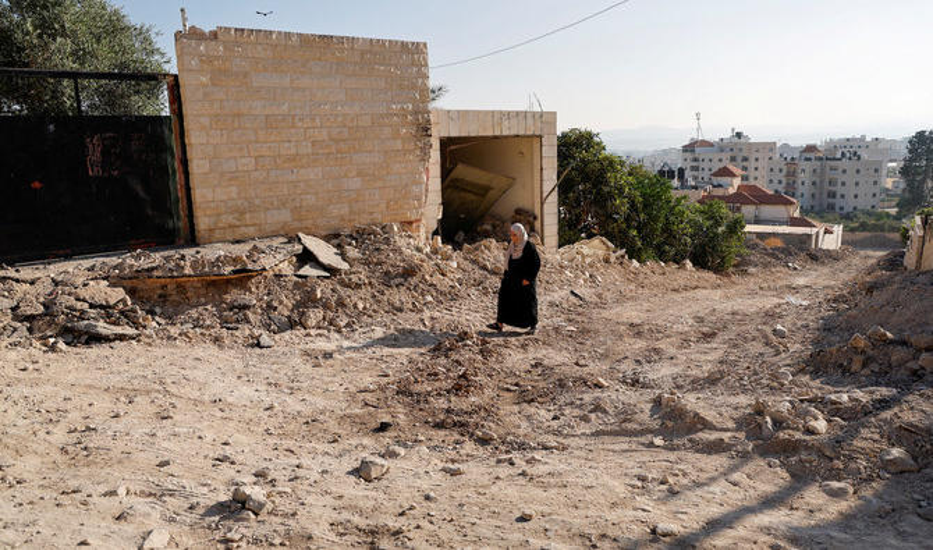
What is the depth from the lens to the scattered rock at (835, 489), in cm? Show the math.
Opposite edges: (821, 487), (853, 491)
True span parallel to the image plane ≈ 17.2 cm
Span in pixels = √((853 - 821)² + (491 - 487)²) = 32 px
Focal length ≈ 650 px
Distance from the camera = focal length · true span / span in pixels = 650 · 17.2 / 32 = 349.4 cm
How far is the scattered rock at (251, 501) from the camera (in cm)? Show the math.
Opposite edges: (233, 489), (270, 507)
True span parallel to the image plane ≈ 20.5 cm
Span in pixels = √((270 - 233)² + (507 - 489)²) = 41 px
Distance from the camera = focal length · true span / span in pixels = 650 · 20.5 / 41 = 325.0 cm
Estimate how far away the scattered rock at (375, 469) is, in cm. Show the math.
Opposite edges: (357, 469), (389, 469)
True span parallel to the image plane ≈ 18.2 cm
Span in pixels = 389 - 357 = 32 px
Distance from the camera = focal length · true span / span in pixels = 650 · 18.2 / 32 = 369.7 cm
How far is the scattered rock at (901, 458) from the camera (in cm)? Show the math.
Opposite edges: (880, 461), (915, 461)
True span parallel to the image plane ≈ 19.2 cm
Span in pixels = 915 - 880 = 35 px
Distance from the camera = focal length · true span / span in pixels = 650 · 19.2 / 35 = 356.6 cm
